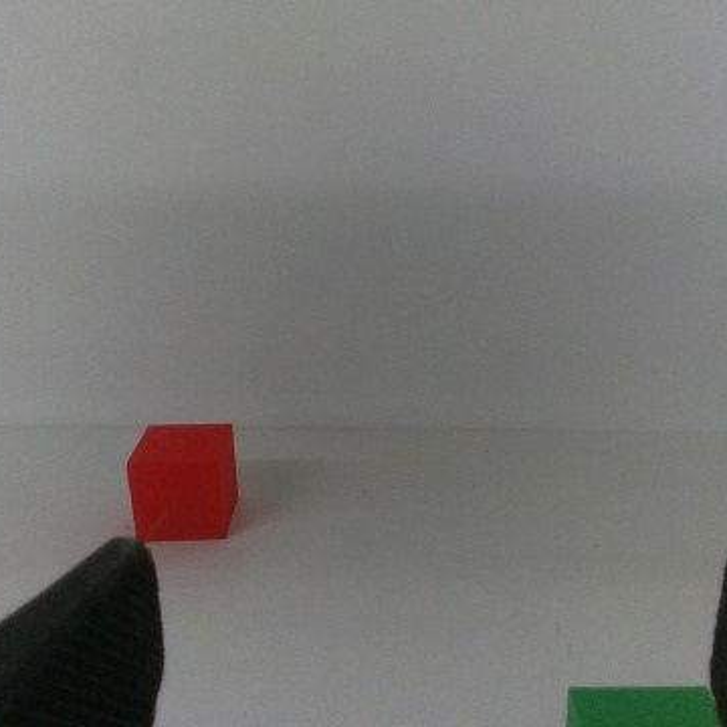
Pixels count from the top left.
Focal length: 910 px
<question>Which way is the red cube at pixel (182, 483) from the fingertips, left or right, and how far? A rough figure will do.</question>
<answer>Left: 12 cm</answer>
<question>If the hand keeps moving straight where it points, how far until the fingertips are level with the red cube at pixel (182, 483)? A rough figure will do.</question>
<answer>Approximately 35 cm</answer>
